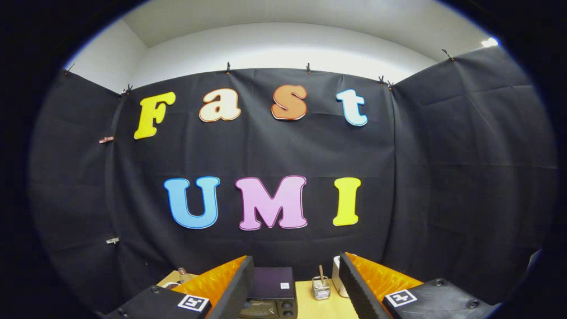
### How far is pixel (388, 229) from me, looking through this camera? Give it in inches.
About 37.9 inches

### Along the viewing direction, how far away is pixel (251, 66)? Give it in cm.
About 103.2 centimetres

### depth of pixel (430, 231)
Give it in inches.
About 28.0 inches

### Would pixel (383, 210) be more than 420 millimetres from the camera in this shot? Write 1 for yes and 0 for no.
1

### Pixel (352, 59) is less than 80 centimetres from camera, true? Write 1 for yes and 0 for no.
0

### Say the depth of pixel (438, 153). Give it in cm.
About 73.9 centimetres

